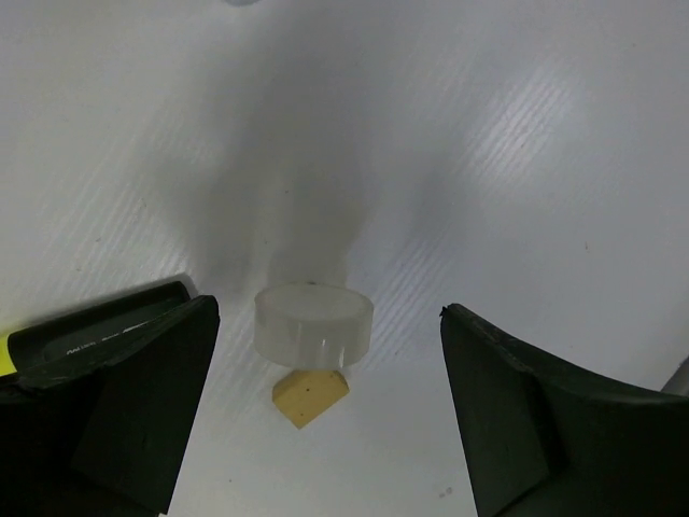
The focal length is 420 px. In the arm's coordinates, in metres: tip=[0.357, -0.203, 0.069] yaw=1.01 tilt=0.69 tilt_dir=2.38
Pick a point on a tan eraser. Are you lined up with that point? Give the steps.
Tan eraser: at (305, 393)
Spot straight below the gripper: (313, 273)
Gap right in the image ≈ -0.005 m
Gap up in the image ≈ -0.059 m
Image right, in the arm's axes = (cos(yaw), sin(yaw)) = (cos(1.01), sin(1.01)) = (0.532, 0.847)
Image up, in the arm's axes = (-sin(yaw), cos(yaw)) = (-0.847, 0.532)
Move = gap right × image right + gap up × image up = -0.005 × (0.532, 0.847) + (-0.059) × (-0.847, 0.532) = (0.047, -0.036) m
Target = tip + move = (0.357, -0.203) + (0.047, -0.036) = (0.404, -0.239) m
Length of the move = √(0.047² + (-0.036)²) = 0.059 m
Lined up (within 0.02 m)? 0.059 ≥ 0.02, so no
